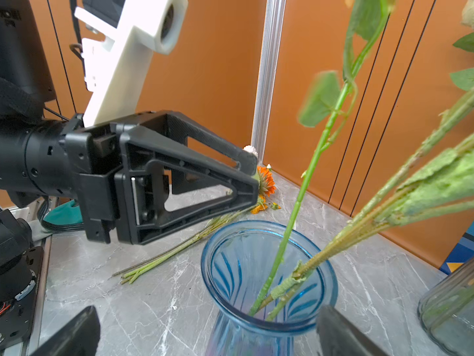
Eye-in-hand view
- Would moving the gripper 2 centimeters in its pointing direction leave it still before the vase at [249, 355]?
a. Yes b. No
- a.
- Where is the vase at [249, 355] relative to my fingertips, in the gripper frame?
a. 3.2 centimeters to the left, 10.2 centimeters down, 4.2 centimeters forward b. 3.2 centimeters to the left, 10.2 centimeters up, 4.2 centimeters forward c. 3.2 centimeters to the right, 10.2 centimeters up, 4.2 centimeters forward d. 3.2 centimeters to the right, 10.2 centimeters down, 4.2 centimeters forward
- d.
